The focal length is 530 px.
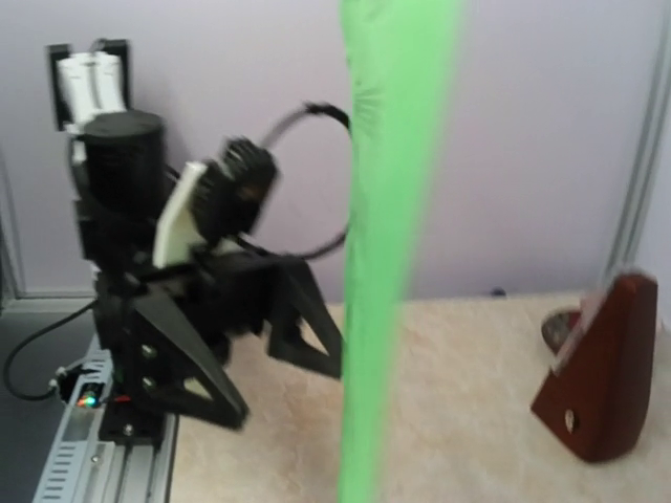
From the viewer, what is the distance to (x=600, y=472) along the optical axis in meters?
0.51

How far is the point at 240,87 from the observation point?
27.21 inches

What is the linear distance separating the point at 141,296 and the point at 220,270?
0.154 ft

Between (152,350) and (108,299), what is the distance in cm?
27.4

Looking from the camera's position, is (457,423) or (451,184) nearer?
(457,423)

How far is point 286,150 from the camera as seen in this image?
0.73m

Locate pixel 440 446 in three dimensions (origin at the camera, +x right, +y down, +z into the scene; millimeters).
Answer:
(118, 208, 546)

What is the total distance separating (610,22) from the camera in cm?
70.9

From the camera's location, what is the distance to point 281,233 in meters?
0.79

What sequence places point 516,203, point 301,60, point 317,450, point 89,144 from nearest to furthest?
point 89,144
point 317,450
point 301,60
point 516,203

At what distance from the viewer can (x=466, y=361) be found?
0.68 metres

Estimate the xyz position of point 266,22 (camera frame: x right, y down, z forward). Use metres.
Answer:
(-0.082, -0.295, 0.654)

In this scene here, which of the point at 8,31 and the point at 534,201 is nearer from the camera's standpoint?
the point at 8,31

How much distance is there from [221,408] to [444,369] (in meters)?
0.47

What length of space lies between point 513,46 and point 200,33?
430 millimetres

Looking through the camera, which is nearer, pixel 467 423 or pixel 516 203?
pixel 467 423

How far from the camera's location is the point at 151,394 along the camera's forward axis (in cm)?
27.1

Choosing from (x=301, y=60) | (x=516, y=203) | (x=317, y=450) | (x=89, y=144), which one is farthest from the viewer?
(x=516, y=203)

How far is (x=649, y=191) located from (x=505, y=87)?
322mm

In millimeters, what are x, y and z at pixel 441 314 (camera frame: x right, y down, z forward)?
(165, 93, 777)

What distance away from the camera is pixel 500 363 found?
26.66 inches

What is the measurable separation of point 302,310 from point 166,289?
3.22 inches

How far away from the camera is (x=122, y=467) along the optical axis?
1.618 feet
